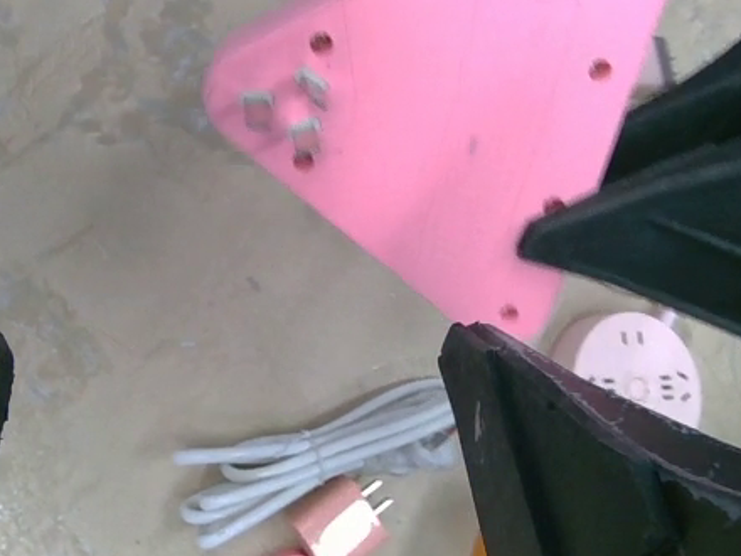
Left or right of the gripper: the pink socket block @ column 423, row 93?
Right for the pink socket block @ column 423, row 93.
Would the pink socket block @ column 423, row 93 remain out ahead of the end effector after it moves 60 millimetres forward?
yes
